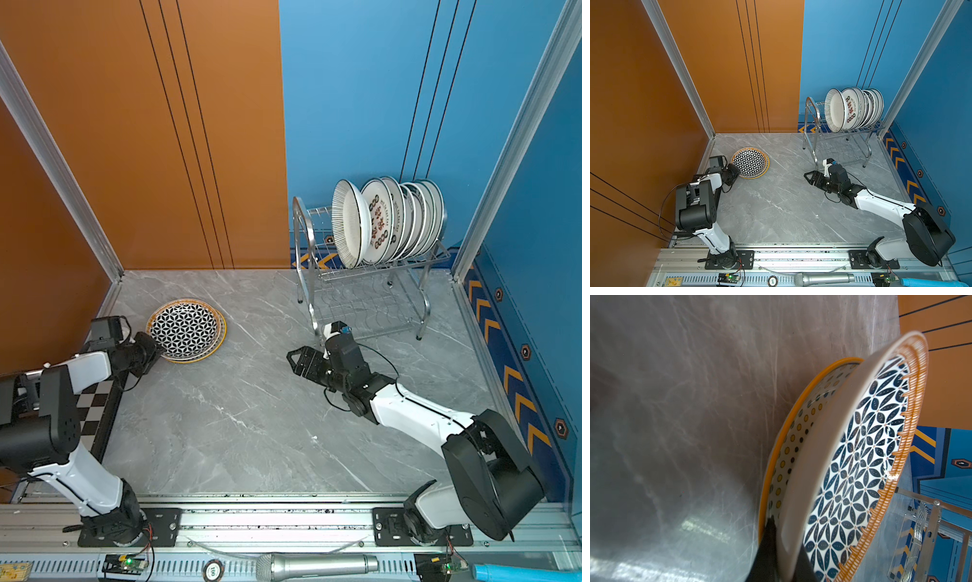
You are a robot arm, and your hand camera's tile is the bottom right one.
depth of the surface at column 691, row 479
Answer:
Close to 9.5cm.
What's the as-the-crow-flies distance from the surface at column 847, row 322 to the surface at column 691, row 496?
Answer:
Best guess: 21.0cm.
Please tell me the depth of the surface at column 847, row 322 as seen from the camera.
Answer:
That's 17.2cm.
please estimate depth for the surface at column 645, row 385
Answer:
Maybe 7.5cm.
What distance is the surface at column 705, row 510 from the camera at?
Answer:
It's about 10.3cm away.
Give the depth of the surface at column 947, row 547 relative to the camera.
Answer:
I'd say 68.4cm.
